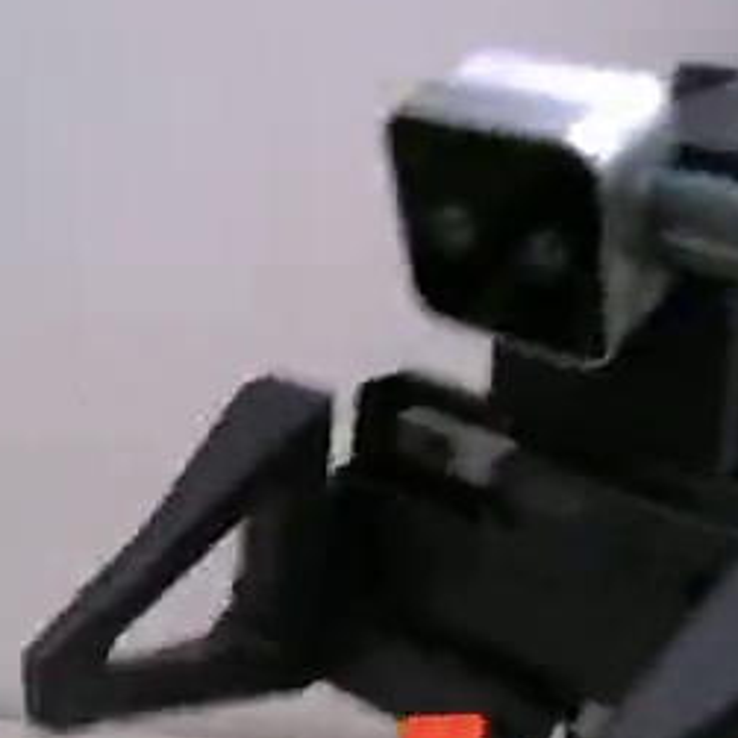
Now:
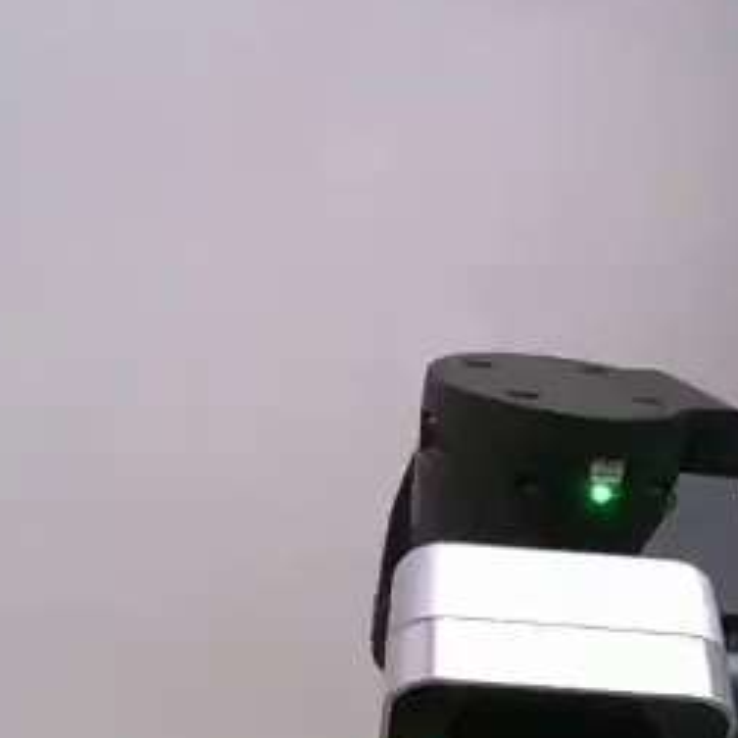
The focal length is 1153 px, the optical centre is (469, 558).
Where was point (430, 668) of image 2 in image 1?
moved
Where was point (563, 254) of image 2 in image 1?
hidden
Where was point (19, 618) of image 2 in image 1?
[54, 511]
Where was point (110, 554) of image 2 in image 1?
[139, 443]
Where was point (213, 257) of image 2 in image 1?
[224, 136]
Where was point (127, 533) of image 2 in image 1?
[155, 422]
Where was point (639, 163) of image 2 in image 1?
[653, 17]
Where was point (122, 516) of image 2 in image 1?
[148, 405]
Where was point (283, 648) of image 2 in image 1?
hidden
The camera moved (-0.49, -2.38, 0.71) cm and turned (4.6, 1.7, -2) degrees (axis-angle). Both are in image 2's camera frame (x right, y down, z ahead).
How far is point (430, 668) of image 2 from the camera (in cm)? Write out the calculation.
Match in image 1: it moved, so can't triangulate
Depth ≈ 13.8 cm
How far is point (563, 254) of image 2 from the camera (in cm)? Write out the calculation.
Match in image 1: hidden, so can't triangulate
Depth ≈ 84.6 cm
